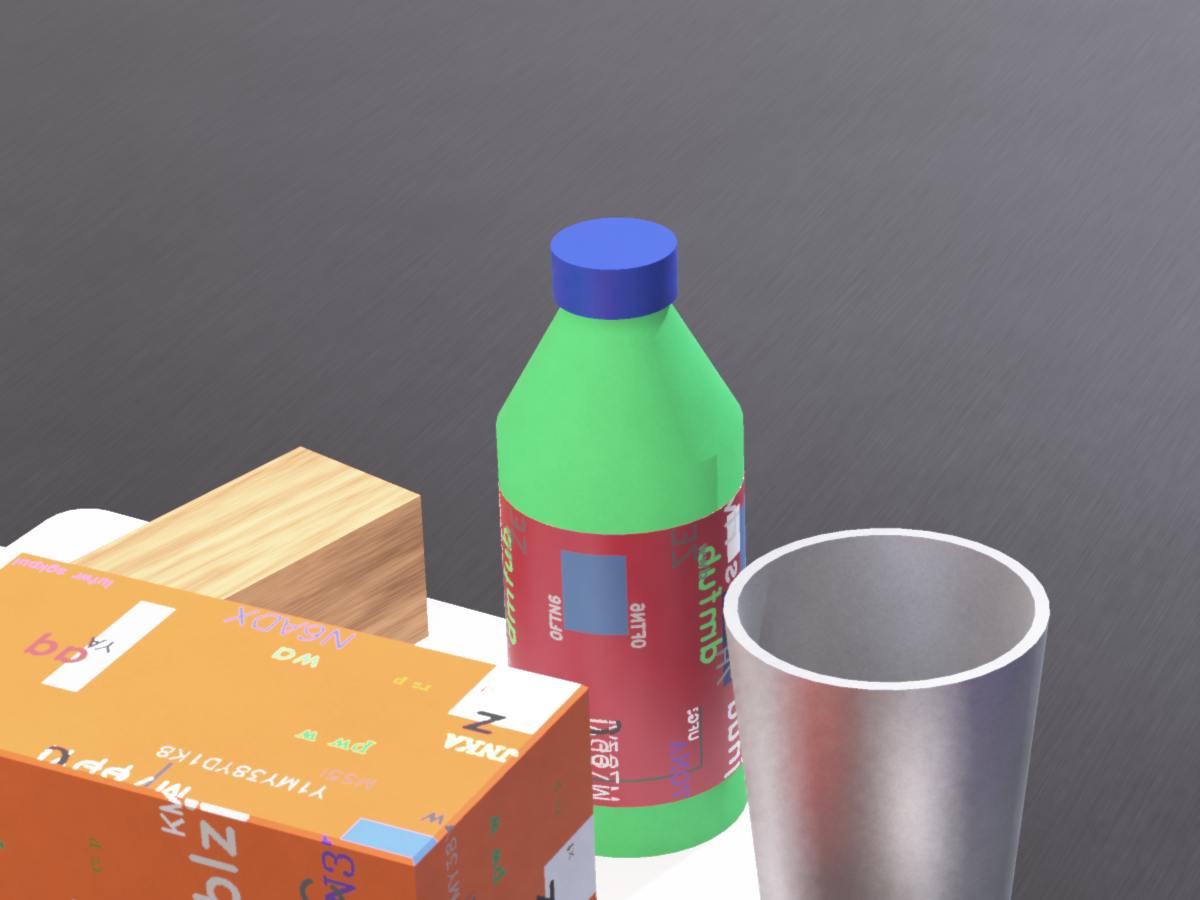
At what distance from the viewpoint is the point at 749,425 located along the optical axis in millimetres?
1141

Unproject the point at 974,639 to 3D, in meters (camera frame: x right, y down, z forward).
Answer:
(0.084, 0.043, 0.839)

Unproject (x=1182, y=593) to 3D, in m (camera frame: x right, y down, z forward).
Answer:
(0.163, 0.040, 1.040)

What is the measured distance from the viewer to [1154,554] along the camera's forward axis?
1.061 metres

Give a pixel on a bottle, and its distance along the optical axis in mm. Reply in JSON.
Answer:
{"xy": [629, 536], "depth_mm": 887}

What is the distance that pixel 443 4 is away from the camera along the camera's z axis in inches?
58.09

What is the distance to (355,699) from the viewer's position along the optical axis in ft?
2.058

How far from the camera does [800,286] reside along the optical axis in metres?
1.229

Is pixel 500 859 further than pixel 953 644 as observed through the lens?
No

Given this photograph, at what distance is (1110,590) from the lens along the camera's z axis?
1043mm

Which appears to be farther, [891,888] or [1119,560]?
[1119,560]

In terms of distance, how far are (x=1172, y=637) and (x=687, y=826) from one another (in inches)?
6.60

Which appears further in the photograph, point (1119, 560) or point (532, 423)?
point (1119, 560)

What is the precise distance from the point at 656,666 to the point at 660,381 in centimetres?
7.2

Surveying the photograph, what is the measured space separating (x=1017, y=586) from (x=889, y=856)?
67mm

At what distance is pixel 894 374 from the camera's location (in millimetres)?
1169

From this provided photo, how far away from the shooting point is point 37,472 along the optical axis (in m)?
1.128

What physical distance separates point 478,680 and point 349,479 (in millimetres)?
392
